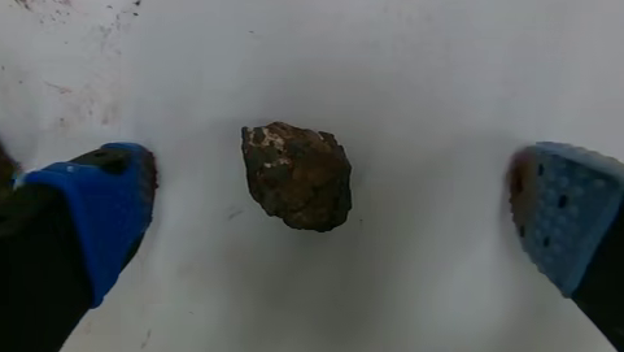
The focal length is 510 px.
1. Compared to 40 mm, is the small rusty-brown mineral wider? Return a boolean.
False
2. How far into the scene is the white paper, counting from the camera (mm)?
Around 103 mm.
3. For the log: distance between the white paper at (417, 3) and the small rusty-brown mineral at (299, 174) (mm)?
Roughly 42 mm in a straight line.
